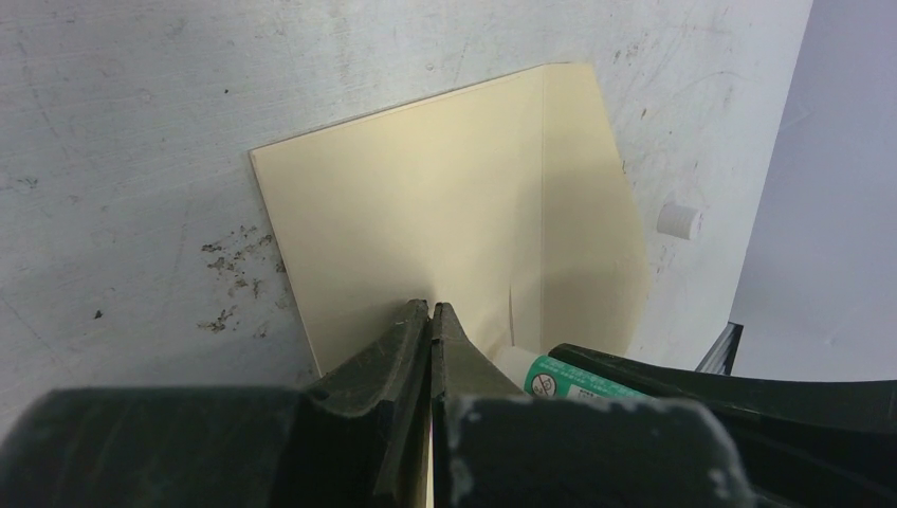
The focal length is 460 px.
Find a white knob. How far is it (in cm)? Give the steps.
Position in the image: (680, 217)
Endpoints: (659, 216), (700, 226)
Size in the image = √((700 - 659)² + (226 - 216)²) = 42 px
True size ≈ 2.5 cm
Depth = focal length · true size / size in the image = 460 · 2.5 / 42 = 27.4 cm
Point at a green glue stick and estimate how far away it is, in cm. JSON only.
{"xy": [546, 378], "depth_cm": 16.9}
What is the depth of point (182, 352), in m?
0.103
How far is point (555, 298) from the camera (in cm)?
21.4
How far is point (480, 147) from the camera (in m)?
0.152
